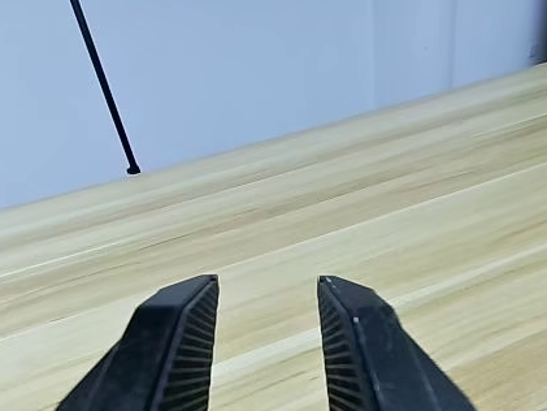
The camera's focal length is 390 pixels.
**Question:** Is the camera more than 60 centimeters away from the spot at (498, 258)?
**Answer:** no

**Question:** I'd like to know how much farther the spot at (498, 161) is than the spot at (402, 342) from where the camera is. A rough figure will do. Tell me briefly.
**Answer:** It's 42 centimeters deeper.

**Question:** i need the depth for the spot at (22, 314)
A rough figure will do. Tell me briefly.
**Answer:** Roughly 36 centimeters from the viewpoint.

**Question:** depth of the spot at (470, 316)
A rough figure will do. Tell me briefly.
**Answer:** Close to 26 centimeters.

